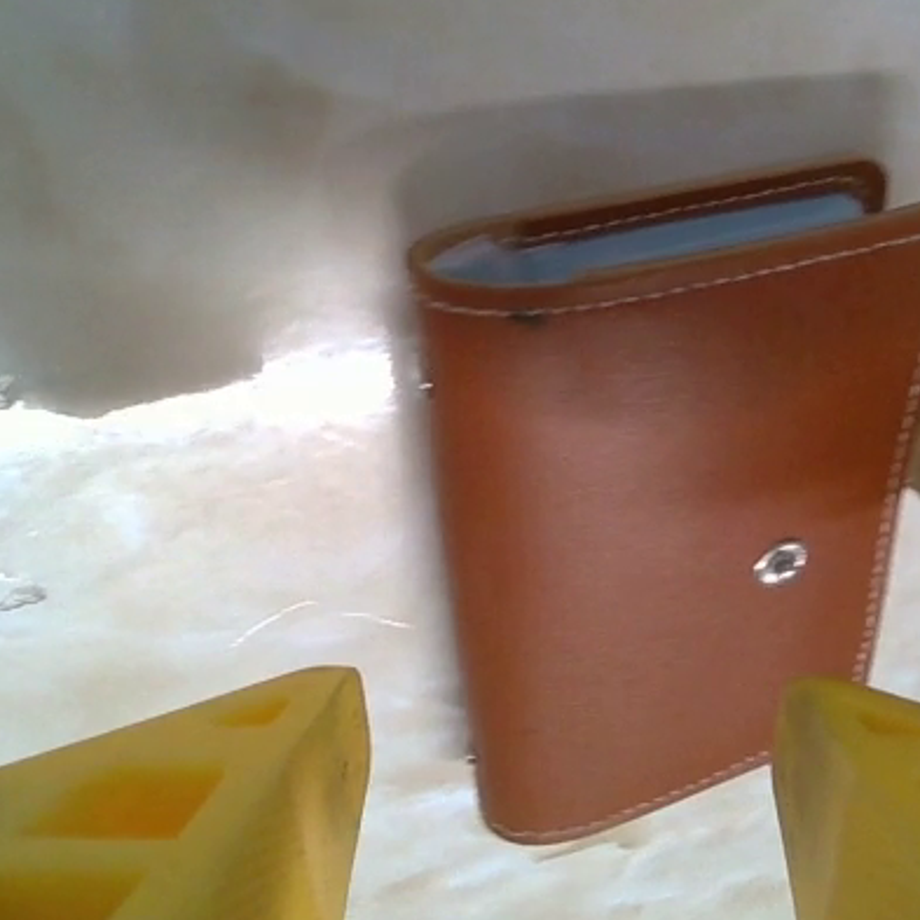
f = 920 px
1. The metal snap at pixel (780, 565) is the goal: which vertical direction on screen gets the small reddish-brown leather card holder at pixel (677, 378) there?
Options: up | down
down
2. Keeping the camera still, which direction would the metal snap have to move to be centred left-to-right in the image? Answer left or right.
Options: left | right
left
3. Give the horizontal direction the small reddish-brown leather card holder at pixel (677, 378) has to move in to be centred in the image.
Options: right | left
left
